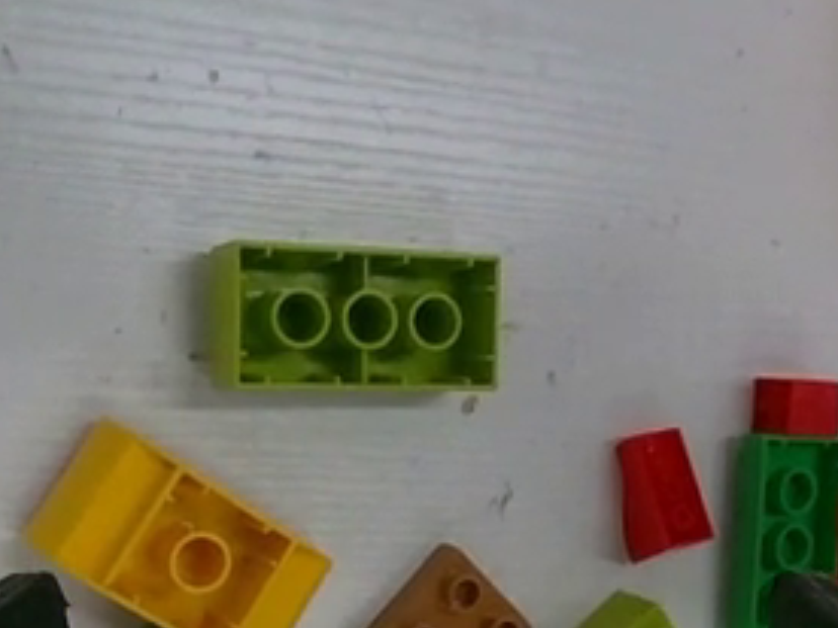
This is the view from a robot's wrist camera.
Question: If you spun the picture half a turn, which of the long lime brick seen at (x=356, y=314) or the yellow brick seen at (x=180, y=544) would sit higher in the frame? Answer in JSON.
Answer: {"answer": "the yellow brick"}

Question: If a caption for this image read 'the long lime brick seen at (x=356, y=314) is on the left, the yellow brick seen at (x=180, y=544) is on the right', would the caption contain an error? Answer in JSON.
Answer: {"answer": "yes"}

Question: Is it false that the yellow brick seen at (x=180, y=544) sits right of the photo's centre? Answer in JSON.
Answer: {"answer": "yes"}

